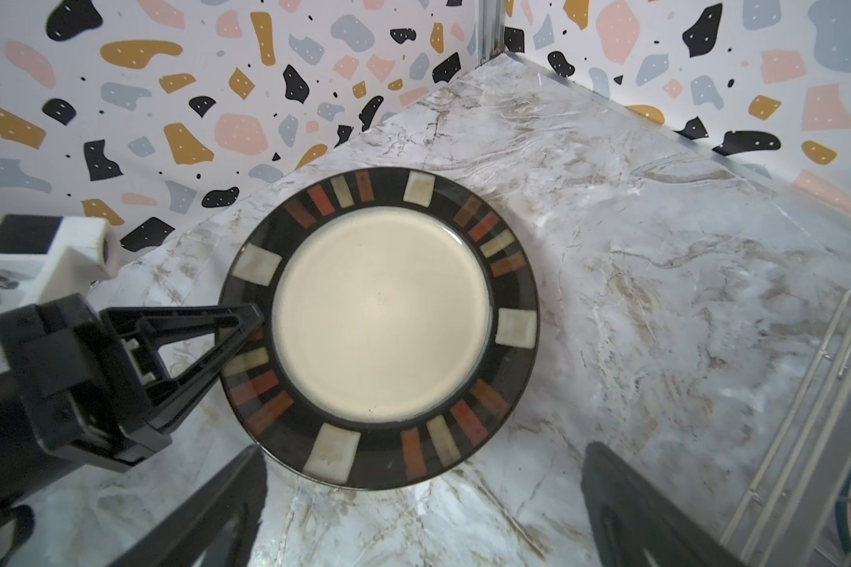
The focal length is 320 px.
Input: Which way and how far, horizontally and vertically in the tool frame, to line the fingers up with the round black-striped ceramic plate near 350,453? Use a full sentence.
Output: It's 4.5 cm to the left and 8.5 cm down in the gripper's frame.
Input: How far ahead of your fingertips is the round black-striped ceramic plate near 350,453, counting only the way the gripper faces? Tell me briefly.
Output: 6.5 cm or so.
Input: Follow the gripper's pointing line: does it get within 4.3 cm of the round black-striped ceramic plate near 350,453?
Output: No.
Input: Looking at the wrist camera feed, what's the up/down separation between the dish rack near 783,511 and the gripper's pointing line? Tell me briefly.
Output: Offset is 11.8 cm down.
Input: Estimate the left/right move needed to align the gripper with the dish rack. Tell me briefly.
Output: That's 21.5 cm to the right.
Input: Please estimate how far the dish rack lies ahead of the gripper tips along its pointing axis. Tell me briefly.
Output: Around 5.4 cm to go.
